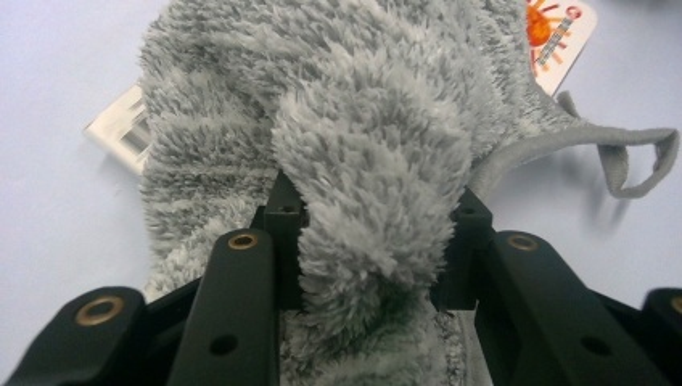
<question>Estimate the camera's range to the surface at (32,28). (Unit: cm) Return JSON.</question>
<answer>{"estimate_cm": 15.0}</answer>
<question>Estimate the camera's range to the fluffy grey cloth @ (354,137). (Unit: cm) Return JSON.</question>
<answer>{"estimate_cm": 7.4}</answer>
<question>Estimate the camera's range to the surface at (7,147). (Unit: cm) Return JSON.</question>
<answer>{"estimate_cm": 13.4}</answer>
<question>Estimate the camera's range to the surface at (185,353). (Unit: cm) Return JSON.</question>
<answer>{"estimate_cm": 4.8}</answer>
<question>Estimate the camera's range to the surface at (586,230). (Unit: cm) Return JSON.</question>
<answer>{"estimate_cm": 13.7}</answer>
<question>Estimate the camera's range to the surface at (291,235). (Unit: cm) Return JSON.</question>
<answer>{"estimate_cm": 7.6}</answer>
